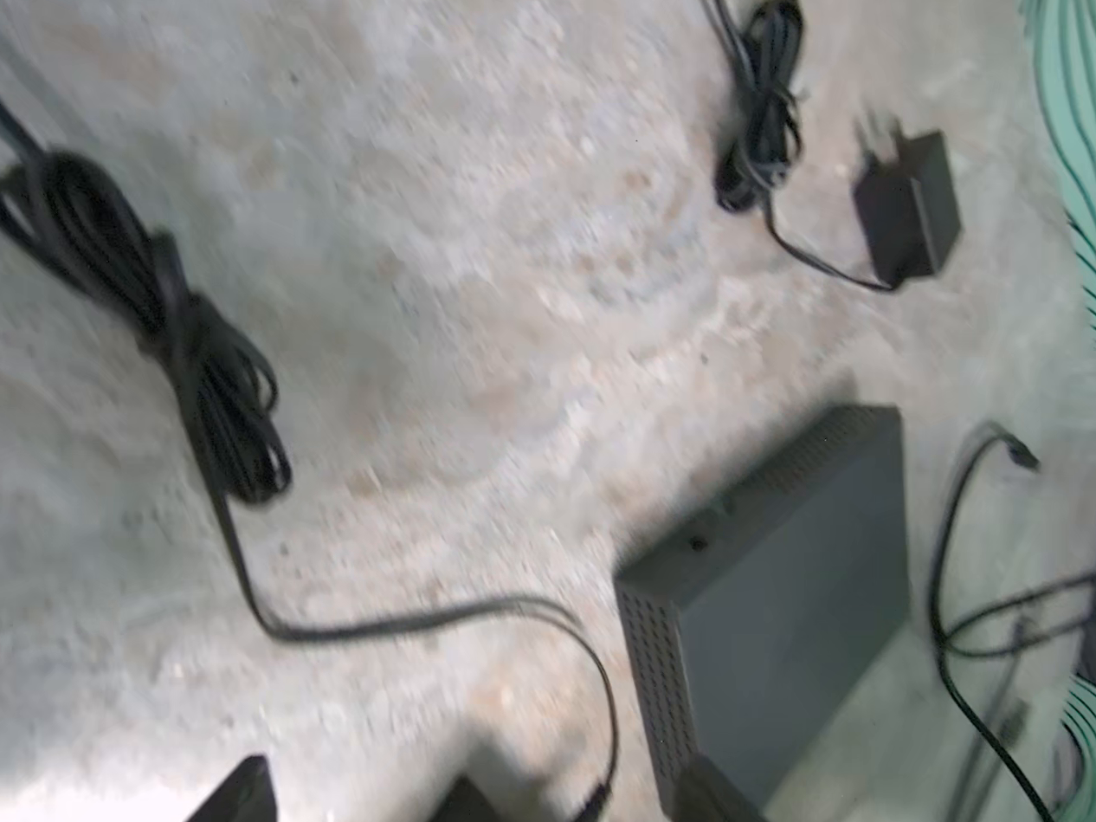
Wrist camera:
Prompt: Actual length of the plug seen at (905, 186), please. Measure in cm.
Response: 7.4

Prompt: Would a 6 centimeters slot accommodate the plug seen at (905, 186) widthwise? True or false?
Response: true

